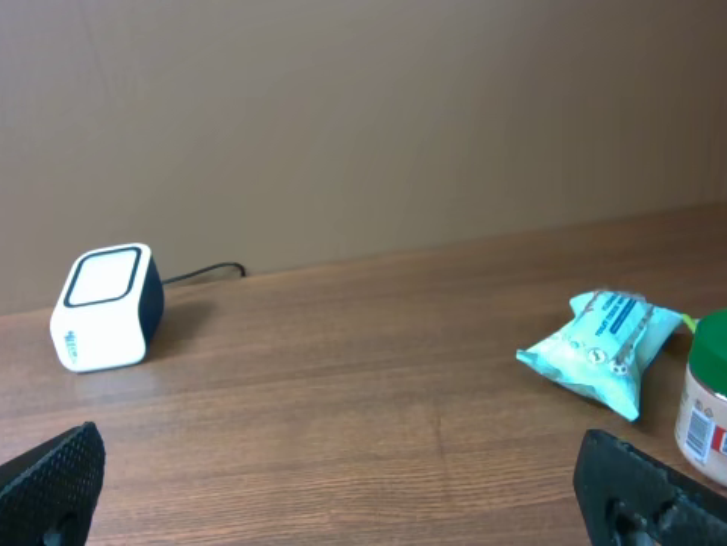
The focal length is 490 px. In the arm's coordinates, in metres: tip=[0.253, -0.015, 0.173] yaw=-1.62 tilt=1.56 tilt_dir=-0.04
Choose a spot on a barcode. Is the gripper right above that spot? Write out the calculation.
Barcode: at (702, 425)
Spot straight below the gripper: below the picture
Gap right in the picture ≈ 0.180 m
Gap up in the picture ≈ 0.140 m
Picture right, in the arm's axes = (cos(yaw), sin(yaw)) = (cos(-1.62), sin(-1.62)) = (-0.049, -0.999)
Picture up, in the arm's axes = (-sin(yaw), cos(yaw)) = (0.999, -0.049)
Move = gap right · picture right + gap up · picture up = 0.180 · (-0.049, -0.999) + 0.140 · (0.999, -0.049) = (0.131, -0.187) m
New position = tip + move = (0.253, -0.015) + (0.131, -0.187) = (0.384, -0.202) m
Length of the move = √(0.131² + (-0.187)²) = 0.228 m
Lined up (within 0.02 m)? 0.228 ≥ 0.02, so no
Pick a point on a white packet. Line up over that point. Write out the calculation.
White packet: at (594, 357)
Spot straight below the gripper: below the picture
Gap right in the picture ≈ 0.153 m
Gap up in the picture ≈ 0.210 m
Picture right, in the arm's axes = (cos(yaw), sin(yaw)) = (cos(-1.62), sin(-1.62)) = (-0.049, -0.999)
Picture up, in the arm's axes = (-sin(yaw), cos(yaw)) = (0.999, -0.049)
Move = gap right · picture right + gap up · picture up = 0.153 · (-0.049, -0.999) + 0.210 · (0.999, -0.049) = (0.202, -0.163) m
New position = tip + move = (0.253, -0.015) + (0.202, -0.163) = (0.455, -0.178) m
Length of the move = √(0.202² + (-0.163)²) = 0.260 m
Lined up to begin with (within 0.02 m)? 0.260 ≥ 0.02, so no
